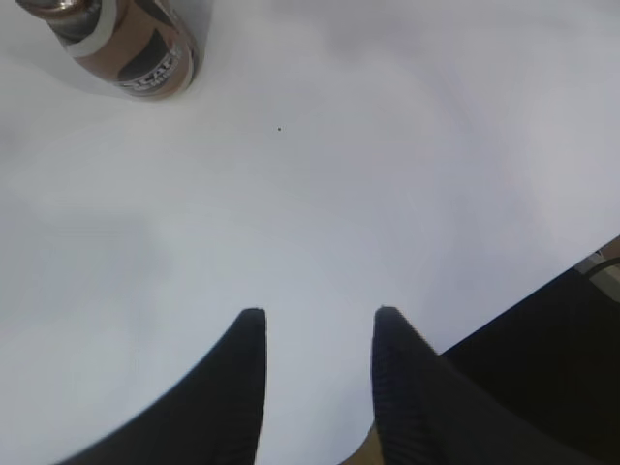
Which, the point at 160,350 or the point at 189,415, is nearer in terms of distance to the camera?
the point at 189,415

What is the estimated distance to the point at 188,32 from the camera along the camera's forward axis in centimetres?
30.5

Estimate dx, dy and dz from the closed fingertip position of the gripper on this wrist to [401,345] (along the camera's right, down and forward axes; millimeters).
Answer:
(16, -6, -24)

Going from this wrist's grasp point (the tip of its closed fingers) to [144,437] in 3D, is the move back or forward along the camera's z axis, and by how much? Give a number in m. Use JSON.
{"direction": "back", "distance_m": 0.053}

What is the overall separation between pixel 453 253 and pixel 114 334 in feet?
0.80

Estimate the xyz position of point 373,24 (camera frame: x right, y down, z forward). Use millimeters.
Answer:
(42, -129, 322)

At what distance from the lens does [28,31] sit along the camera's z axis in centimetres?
32.1

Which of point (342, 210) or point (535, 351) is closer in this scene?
point (342, 210)

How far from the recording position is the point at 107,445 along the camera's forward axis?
6.5 cm

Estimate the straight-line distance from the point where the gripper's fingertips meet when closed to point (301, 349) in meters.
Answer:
0.23

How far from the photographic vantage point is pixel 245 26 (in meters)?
0.32

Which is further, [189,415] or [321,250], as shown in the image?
[321,250]

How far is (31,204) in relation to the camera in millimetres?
328

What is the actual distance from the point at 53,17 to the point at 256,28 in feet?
0.50

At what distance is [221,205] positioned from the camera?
1.080 ft

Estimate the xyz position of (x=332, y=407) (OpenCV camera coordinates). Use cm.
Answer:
(1.6, 13.5, 33.9)

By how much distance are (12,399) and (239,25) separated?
303 mm

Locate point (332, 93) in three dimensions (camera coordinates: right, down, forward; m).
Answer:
(0.015, -0.084, 0.325)

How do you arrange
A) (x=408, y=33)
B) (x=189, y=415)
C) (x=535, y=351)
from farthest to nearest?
1. (x=535, y=351)
2. (x=408, y=33)
3. (x=189, y=415)

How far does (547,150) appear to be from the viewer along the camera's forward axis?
0.33m

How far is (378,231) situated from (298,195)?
0.199 feet

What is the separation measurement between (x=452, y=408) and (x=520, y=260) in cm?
28.6

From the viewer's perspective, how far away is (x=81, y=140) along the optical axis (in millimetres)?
326

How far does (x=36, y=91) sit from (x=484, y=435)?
0.35m

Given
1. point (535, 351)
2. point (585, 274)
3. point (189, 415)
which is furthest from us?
point (585, 274)

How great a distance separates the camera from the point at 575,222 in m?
0.33

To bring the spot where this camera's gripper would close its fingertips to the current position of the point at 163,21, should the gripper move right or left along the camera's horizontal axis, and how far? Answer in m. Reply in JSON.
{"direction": "left", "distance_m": 0.077}
